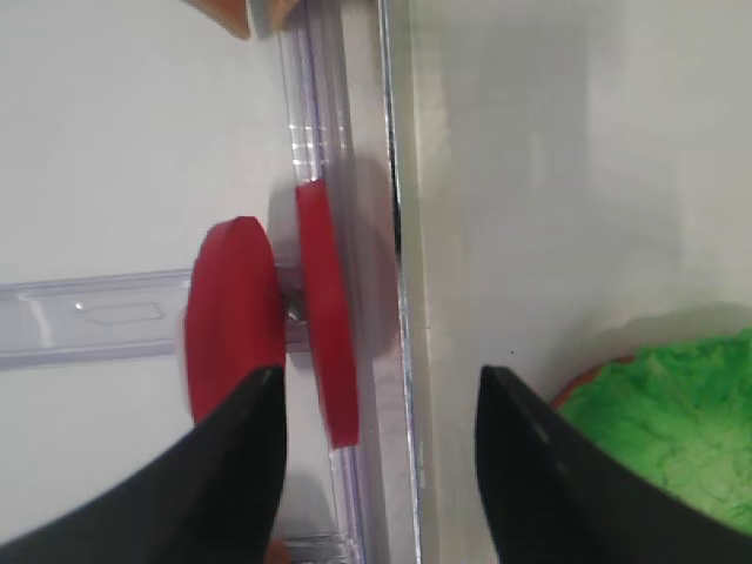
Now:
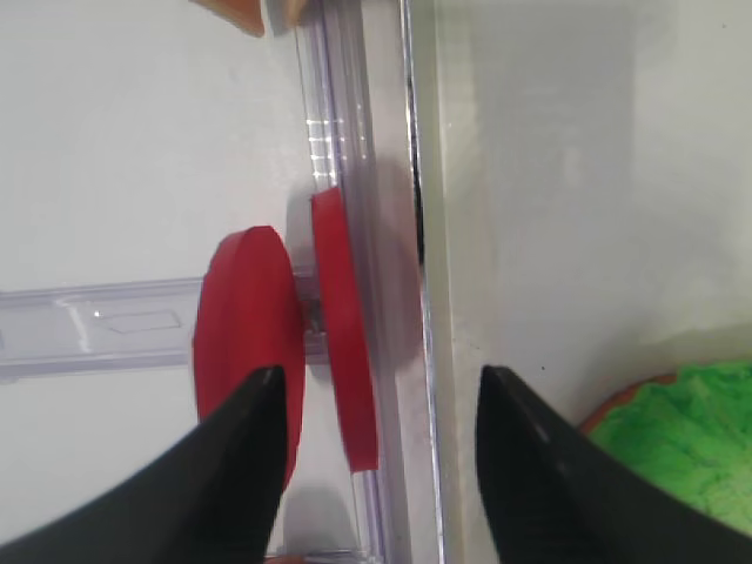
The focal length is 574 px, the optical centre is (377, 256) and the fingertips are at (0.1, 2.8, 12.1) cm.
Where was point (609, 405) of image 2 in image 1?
[573, 385]
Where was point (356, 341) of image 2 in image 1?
[339, 329]
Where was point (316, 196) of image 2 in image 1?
[300, 188]
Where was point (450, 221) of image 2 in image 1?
[425, 215]
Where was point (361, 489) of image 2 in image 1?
[339, 474]
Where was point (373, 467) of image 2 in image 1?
[352, 451]
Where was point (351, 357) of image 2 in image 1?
[334, 345]
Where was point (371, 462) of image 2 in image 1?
[352, 447]
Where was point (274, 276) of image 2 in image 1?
[257, 267]
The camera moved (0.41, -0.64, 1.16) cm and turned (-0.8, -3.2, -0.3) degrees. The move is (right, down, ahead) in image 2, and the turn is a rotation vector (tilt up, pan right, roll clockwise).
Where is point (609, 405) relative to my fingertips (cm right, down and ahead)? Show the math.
Match in image 1: (573, 385)
Lens distortion: small
With the camera's turn undone = (573, 385) rotated by (0.8, 3.2, 0.3) degrees = (608, 380)
Shift in y = 380 - 405 = -25 px
Pixels from centre = 380 - 256 = 124 px
Depth = (focal length · move down - pixels from centre · move ahead) / shift = (574 · (-0.64) - 124 · 1.16) / (-25) = (-367.36 - 143.84) / (-25) = -511.2 / (-25) = 20.4 cm
Right of the camera = (x - centre x) · depth / focal length = (609 - 377) · 20.4 / 574 = 8.2 cm
Down from the camera = (y - centre y) · depth / focal length = (405 - 256) · 20.4 / 574 = 5.3 cm
From the fingertips = (right, down, depth) - fingertips = (8.2, 5.3, 20.4) - (0.1, 2.8, 12.1) = (8.1, 2.5, 8.3) cm
Between the fingers? no
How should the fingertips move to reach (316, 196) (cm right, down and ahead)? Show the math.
Match in image 1: (300, 188)
Lens distortion: small
With the camera's turn undone = (300, 188) rotated by (0.8, 3.2, 0.3) degrees = (333, 180)
Shift in x = 333 - 316 = 17 px
Pixels from centre = 333 - 377 = -44 px
Depth = (focal length · move right - pixels from centre · move ahead) / shift = (574 · 0.41 - (-44) · 1.16) / 17 = (235.34 - (-51.04)) / 17 = 286.38 / 17 = 16.8 cm
Right of the camera = (x - centre x) · depth / focal length = (316 - 377) · 16.8 / 574 = -1.8 cm
Down from the camera = (y - centre y) · depth / focal length = (196 - 256) · 16.8 / 574 = -1.8 cm
From the fingertips = (right, down, depth) - fingertips = (-1.8, -1.8, 16.8) - (0.1, 2.8, 12.1) = (-1.9, -4.6, 4.7) cm
Between the fingers? no
